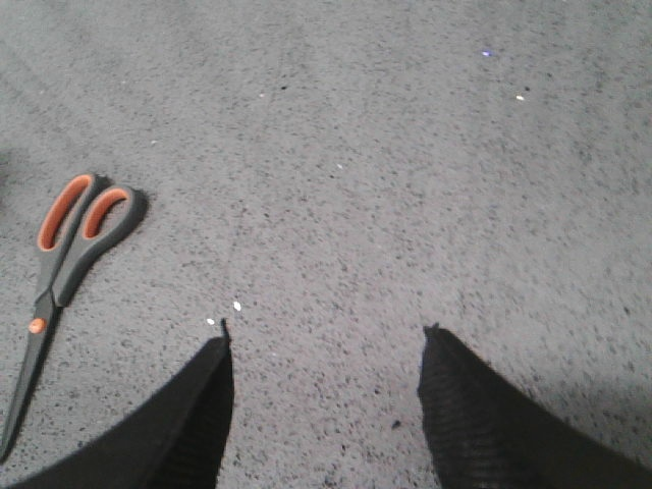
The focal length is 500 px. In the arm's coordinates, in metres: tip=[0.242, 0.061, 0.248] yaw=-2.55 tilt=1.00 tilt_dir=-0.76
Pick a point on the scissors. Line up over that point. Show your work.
Scissors: at (75, 234)
Where the gripper would land: (432, 467)
Gap right in the image ≈ -0.224 m
Gap up in the image ≈ 0.166 m
Image right, in the arm's axes = (cos(yaw), sin(yaw)) = (cos(-2.55), sin(-2.55)) = (-0.830, -0.558)
Image up, in the arm's axes = (-sin(yaw), cos(yaw)) = (0.558, -0.830)
Move = gap right × image right + gap up × image up = -0.224 × (-0.830, -0.558) + 0.166 × (0.558, -0.830) = (0.279, -0.013) m
New position = tip + move = (0.242, 0.061) + (0.279, -0.013) = (0.521, 0.048) m
Distance to move = √(0.279² + (-0.013)²) = 0.279 m
Lined up to begin with (within 0.02 m)? 0.279 ≥ 0.02, so no
